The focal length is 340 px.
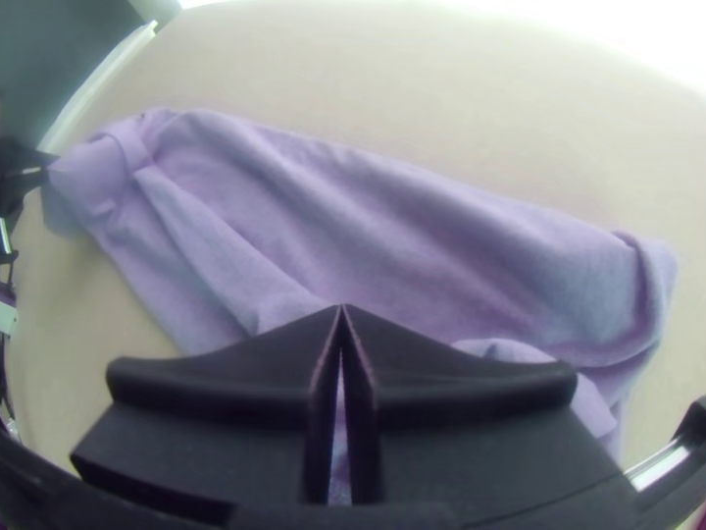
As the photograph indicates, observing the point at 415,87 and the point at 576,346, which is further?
the point at 415,87

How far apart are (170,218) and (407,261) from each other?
0.168 metres

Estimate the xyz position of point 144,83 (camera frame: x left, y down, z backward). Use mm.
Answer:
(334, -278, -403)

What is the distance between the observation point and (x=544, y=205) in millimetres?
162

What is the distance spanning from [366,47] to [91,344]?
14.66 inches

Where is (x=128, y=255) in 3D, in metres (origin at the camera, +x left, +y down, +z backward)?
(0.187, -0.003, -0.237)

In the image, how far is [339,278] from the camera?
0.169 metres

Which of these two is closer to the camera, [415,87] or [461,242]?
[461,242]

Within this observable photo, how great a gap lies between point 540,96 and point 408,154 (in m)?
0.107

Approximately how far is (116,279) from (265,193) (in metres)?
0.176

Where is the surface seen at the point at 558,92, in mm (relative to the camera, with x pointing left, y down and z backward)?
(-146, -115, -181)

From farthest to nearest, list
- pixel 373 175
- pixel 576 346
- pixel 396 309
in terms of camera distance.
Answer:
1. pixel 373 175
2. pixel 396 309
3. pixel 576 346

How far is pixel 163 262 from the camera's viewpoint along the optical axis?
0.704 feet

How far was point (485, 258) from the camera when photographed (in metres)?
0.139

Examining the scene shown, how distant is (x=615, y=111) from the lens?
162 millimetres

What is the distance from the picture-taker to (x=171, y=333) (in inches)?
7.96

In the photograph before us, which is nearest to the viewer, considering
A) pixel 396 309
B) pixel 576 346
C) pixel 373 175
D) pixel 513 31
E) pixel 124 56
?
pixel 576 346

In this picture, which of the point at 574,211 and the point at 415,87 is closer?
the point at 574,211

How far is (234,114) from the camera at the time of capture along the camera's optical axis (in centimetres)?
27.6

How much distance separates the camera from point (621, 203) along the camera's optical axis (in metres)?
0.146

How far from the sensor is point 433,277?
150 mm

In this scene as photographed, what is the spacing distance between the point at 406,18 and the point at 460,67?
10.0cm
